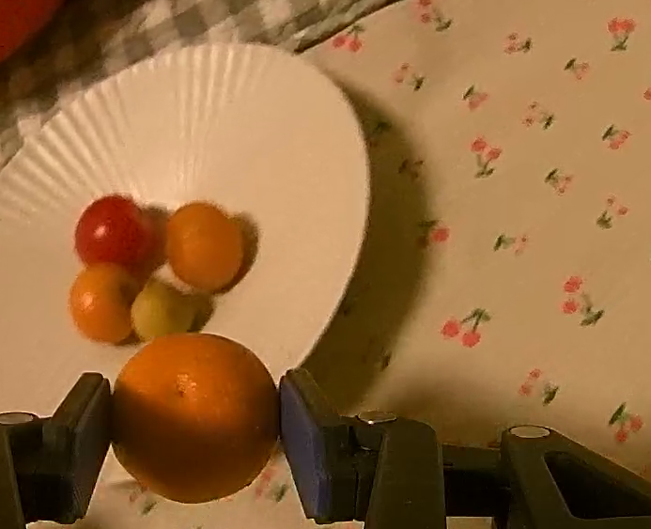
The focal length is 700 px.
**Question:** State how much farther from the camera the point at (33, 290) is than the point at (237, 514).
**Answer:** 7.3 centimeters

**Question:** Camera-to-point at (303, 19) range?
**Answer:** 33.4 centimeters

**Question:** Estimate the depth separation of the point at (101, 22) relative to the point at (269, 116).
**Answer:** 6.4 centimeters

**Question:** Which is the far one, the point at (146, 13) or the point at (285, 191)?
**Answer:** the point at (146, 13)

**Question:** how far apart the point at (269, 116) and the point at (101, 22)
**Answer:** 13.9 centimeters

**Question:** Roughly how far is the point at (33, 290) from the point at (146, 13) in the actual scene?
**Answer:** 16.3 centimeters

